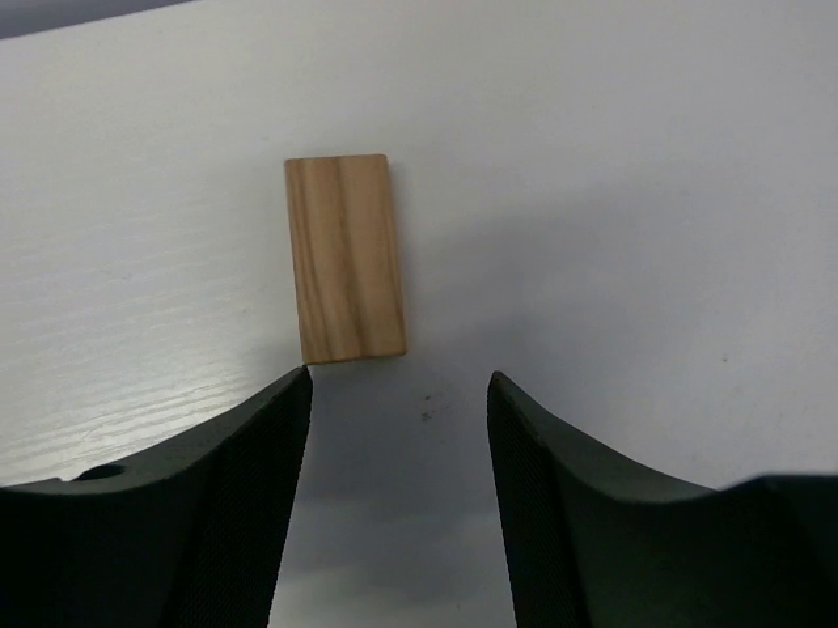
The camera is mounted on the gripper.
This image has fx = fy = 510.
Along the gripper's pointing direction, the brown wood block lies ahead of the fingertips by 2 centimeters.
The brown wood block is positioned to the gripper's left.
